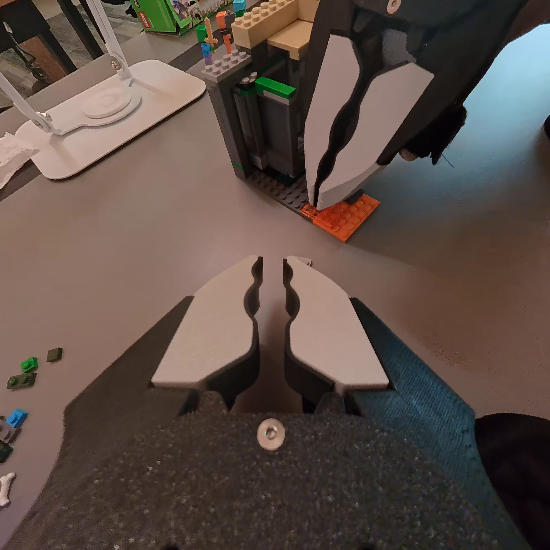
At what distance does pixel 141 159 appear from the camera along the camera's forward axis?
0.256 meters

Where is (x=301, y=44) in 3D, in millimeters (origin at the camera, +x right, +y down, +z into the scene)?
(17, -148, 149)

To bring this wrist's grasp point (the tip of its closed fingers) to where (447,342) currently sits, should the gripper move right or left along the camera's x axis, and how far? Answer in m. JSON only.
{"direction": "right", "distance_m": 0.107}

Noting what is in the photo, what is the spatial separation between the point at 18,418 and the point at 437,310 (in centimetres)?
27.6

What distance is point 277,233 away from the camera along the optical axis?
192 mm

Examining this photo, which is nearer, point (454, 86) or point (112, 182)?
point (454, 86)

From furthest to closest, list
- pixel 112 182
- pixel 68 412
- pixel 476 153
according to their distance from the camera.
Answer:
pixel 112 182, pixel 476 153, pixel 68 412

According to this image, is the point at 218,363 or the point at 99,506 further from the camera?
the point at 218,363

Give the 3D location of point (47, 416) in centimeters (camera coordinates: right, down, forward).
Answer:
(-14.6, 9.1, 14.8)

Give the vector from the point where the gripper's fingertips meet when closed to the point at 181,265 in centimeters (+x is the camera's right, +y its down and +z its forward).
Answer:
(-7.5, 0.2, 4.5)

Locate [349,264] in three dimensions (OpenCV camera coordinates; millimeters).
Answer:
(55, -8, 172)

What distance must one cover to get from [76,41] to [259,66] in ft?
12.190

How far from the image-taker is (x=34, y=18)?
1027 millimetres

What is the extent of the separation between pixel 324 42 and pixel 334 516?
0.190 m

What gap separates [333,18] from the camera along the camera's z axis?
11.9cm

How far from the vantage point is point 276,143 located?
0.189 metres

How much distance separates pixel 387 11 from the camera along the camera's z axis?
10.2 centimetres

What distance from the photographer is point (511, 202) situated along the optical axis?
179 millimetres

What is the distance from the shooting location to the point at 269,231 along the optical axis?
194 mm

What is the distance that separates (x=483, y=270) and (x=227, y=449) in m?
0.193

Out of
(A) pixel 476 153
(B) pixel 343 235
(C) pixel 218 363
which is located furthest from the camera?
(A) pixel 476 153

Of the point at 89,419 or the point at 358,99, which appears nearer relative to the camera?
the point at 89,419

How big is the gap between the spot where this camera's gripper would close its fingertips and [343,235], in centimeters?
6.7

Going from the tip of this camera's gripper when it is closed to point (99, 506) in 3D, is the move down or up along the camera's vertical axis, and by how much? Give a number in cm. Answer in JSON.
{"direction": "down", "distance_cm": 4.8}

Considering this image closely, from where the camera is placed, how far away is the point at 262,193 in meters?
0.214

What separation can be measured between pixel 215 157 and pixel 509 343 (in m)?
0.282
